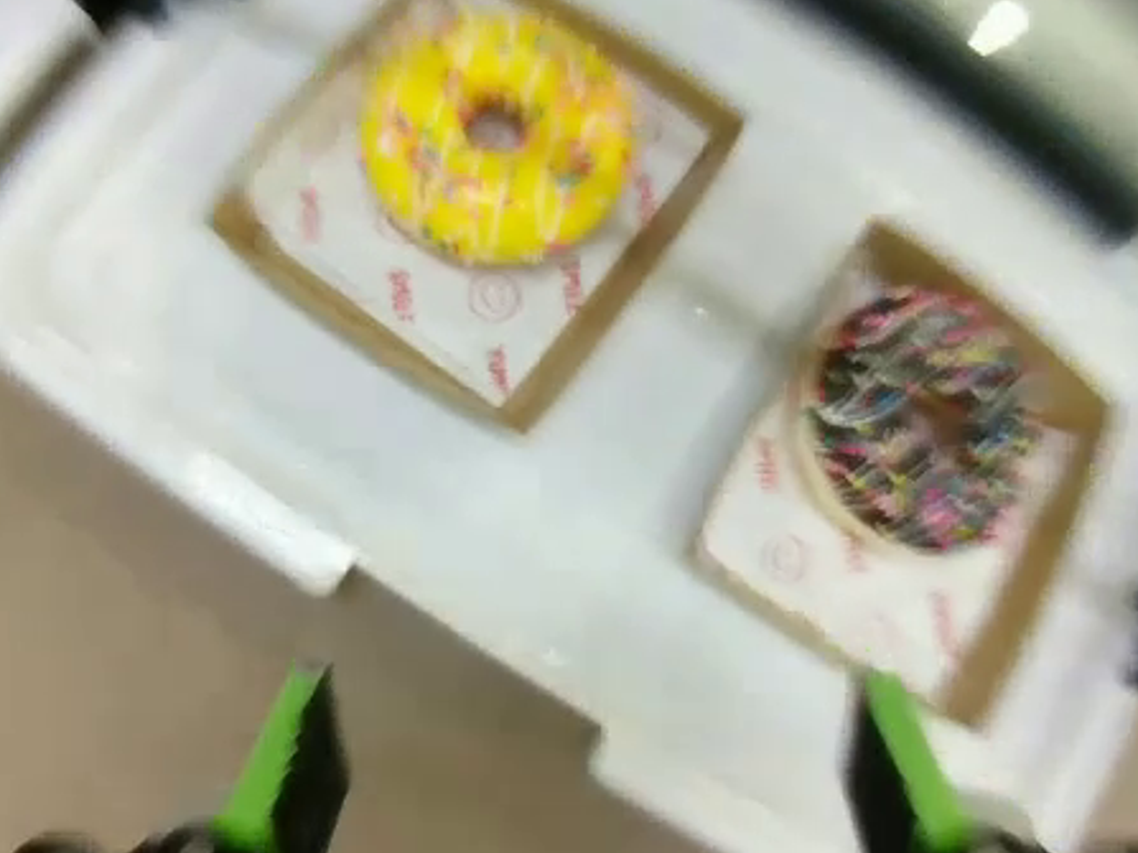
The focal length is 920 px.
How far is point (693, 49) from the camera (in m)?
0.35
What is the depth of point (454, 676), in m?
0.31
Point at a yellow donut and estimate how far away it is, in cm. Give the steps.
Position in the image: (515, 202)
Endpoints: (362, 138), (632, 138)
Span in the image = 632 − 362 = 270 px
Real span ≈ 9.2 cm
Distance from the camera = focal length × real span ÷ span in the image = 920 × 9.2 ÷ 270 = 31.3 cm
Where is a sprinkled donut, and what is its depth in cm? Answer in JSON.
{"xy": [915, 431], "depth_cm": 29.2}
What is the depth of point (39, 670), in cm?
28.8
